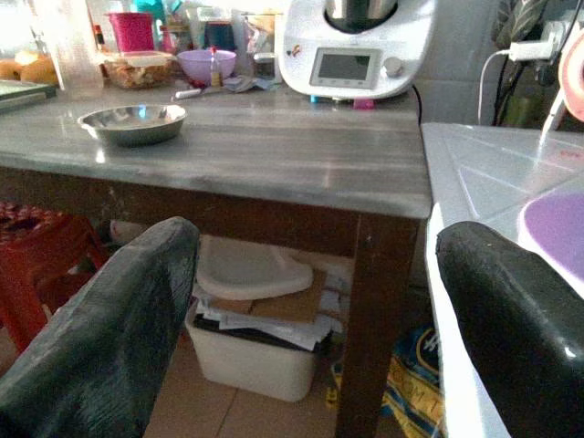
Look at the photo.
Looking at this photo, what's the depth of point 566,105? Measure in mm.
543 mm
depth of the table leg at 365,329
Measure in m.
0.45 m
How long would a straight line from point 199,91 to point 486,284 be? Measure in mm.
756 mm
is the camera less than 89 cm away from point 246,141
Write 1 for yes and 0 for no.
1
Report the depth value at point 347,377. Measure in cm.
50 cm
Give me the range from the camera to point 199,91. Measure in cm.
75 cm
